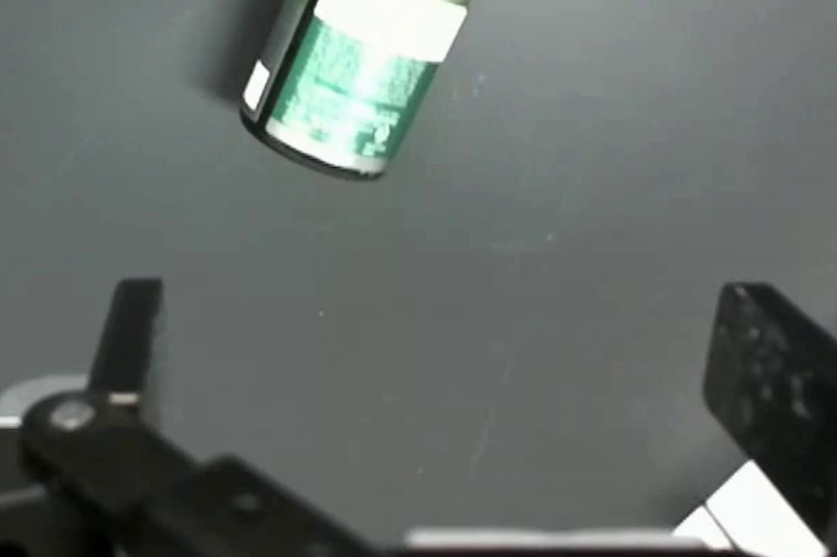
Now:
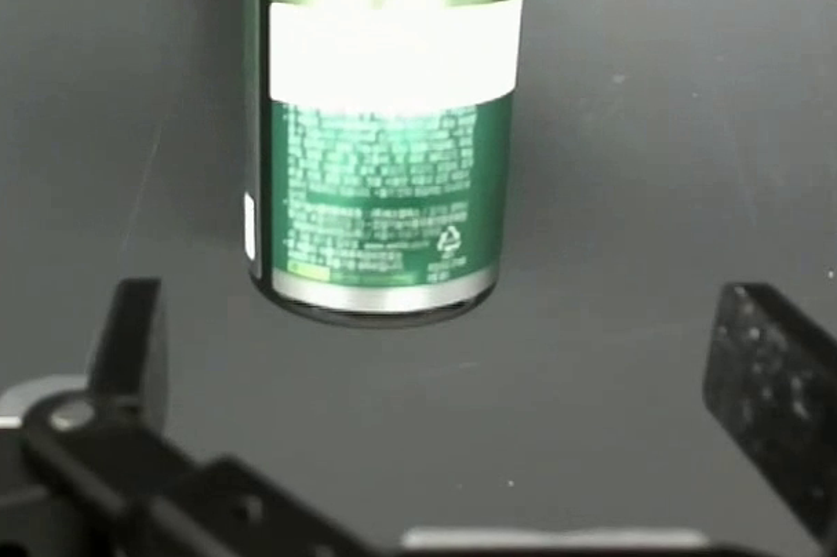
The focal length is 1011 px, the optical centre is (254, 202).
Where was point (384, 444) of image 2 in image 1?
[252, 266]
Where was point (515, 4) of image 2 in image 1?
[463, 12]
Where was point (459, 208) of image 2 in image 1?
[395, 117]
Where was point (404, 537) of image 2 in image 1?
[240, 334]
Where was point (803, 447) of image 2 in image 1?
on the gripper
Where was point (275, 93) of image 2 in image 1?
[317, 11]
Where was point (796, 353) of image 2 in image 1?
on the gripper
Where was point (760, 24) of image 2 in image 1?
[567, 73]
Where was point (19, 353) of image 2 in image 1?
[35, 126]
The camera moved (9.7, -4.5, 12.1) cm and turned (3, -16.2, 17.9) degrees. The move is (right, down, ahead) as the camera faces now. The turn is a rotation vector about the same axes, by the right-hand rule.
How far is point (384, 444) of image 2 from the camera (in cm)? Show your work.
Match in image 1: (252, 266)
Lens distortion: small
With the camera's turn undone = (252, 266) rotated by (-3, 16.2, -17.9) degrees = (571, 274)
Parallax in x = 571 - 384 = 187 px
Pixels from centre = 571 - 254 = 317 px
Depth = (focal length × move right - pixels from centre × move ahead) / parallax = (1011 × 9.7 - 317 × 12.1) / 187 = (9806.7 - 3835.7) / 187 = 5971 / 187 = 31.9 cm
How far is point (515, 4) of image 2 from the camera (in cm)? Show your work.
Match in image 1: (463, 12)
Lens distortion: small
With the camera's turn undone = (463, 12) rotated by (-3, 16.2, -17.9) degrees = (710, -56)
Parallax in x = 710 - 515 = 195 px
Pixels from centre = 710 - 254 = 456 px
Depth = (focal length × move right - pixels from centre × move ahead) / parallax = (1011 × 9.7 - 456 × 12.1) / 195 = (9806.7 - 5517.6) / 195 = 4289.1 / 195 = 22.0 cm
